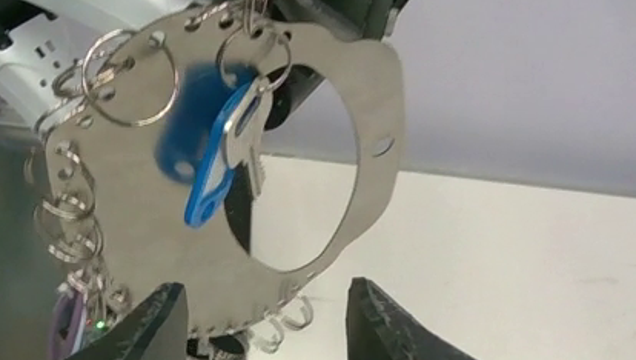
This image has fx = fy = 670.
Taking 200 centimeters as the threshold, is the surface at (516, 80) beyond it from the camera?
no
In terms of distance to the camera, which is greater: the surface at (475, 156) or the surface at (484, 251)?
the surface at (475, 156)
How far does the camera sit from the surface at (429, 60) (centimeters)? No need to be exact.
81 centimeters
Depth check: is the surface at (527, 146) in front of the surface at (407, 271) from the camera's point of view?
no
Work out how far the surface at (466, 317) is from the camera's viewpoint. (Unit: centimeters) No need to be exact.
72 centimeters
